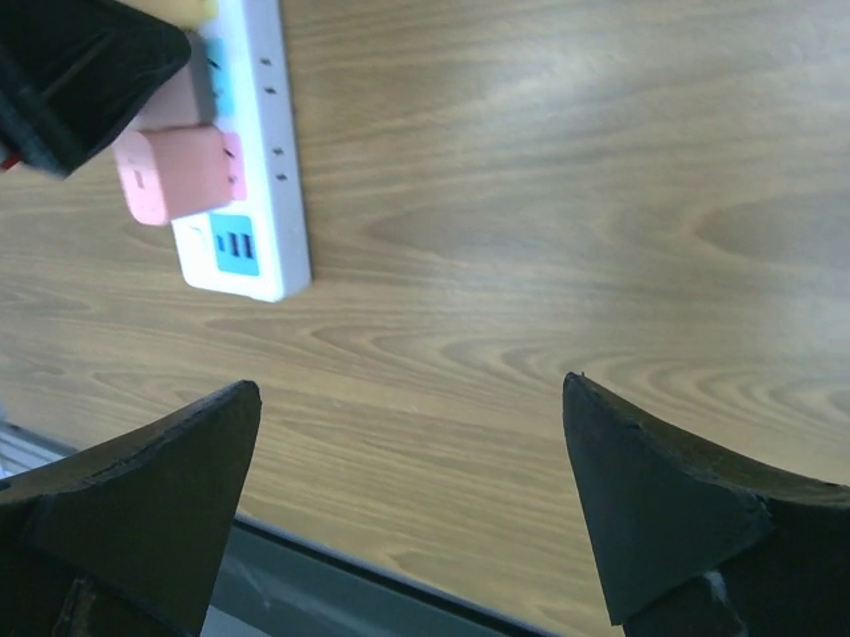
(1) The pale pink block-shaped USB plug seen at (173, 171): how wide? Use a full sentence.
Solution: The pale pink block-shaped USB plug seen at (173, 171) measures 4.9 cm across.
